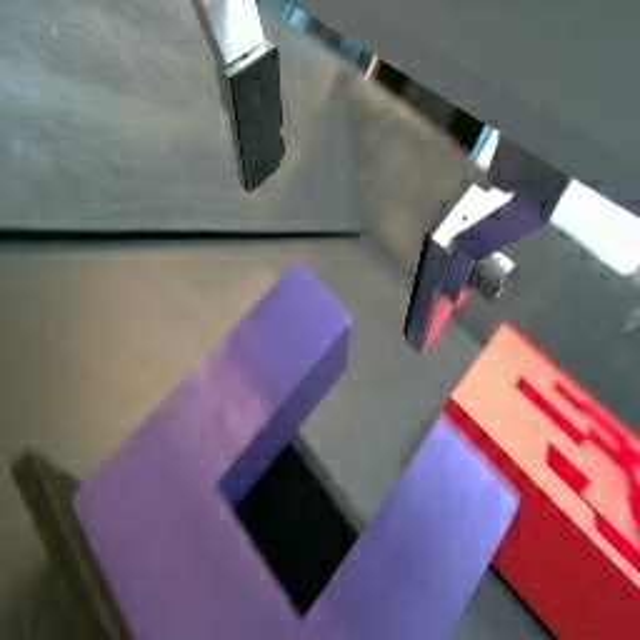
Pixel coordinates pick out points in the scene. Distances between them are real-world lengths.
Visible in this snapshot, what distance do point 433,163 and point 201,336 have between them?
1.347ft

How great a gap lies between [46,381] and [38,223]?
96 mm

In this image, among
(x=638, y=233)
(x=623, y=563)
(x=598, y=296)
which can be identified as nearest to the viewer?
(x=623, y=563)

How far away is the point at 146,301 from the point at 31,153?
95 millimetres

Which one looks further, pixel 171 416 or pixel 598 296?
pixel 598 296

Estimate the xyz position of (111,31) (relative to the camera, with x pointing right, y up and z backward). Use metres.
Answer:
(-0.153, 0.164, -0.292)

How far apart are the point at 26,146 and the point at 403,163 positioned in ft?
1.494

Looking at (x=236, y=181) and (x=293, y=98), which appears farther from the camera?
(x=293, y=98)

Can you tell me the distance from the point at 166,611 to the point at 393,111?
22.36 inches

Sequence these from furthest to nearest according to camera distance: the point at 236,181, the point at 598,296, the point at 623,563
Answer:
the point at 598,296
the point at 236,181
the point at 623,563

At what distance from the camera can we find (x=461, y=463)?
122 mm

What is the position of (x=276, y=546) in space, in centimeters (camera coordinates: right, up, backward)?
(-1.5, -7.1, -16.2)

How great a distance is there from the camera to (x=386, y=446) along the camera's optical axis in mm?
276

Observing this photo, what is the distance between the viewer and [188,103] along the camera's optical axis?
0.344 m

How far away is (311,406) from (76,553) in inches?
3.32

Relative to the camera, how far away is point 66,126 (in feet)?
0.841

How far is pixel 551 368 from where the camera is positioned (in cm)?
40.2

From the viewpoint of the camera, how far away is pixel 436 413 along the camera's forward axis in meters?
0.341

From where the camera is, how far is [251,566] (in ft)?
0.366

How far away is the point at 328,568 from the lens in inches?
5.90

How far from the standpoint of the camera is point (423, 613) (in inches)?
4.16

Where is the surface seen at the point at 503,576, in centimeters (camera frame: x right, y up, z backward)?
(11.7, -11.9, -23.8)

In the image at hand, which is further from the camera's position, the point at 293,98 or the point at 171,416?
the point at 293,98
